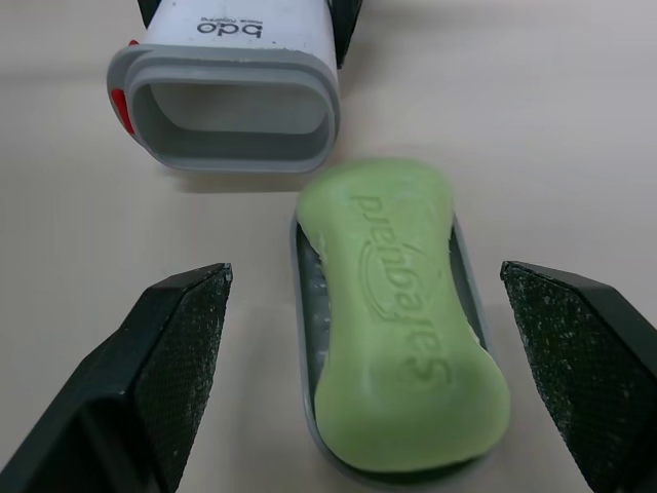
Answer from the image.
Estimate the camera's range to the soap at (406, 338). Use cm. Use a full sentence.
The soap at (406, 338) lies at roughly 9 cm from the camera.
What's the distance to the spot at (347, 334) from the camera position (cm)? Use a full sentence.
From the lens, the spot at (347, 334) is about 10 cm away.
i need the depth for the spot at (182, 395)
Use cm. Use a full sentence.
From where the picture was taken, the spot at (182, 395) is about 7 cm away.
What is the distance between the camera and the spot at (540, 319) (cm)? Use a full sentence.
The estimated depth of the spot at (540, 319) from the camera is 8 cm.
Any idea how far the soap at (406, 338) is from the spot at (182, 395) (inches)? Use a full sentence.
The direct distance between the soap at (406, 338) and the spot at (182, 395) works out to 2 in.
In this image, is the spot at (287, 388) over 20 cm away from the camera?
no
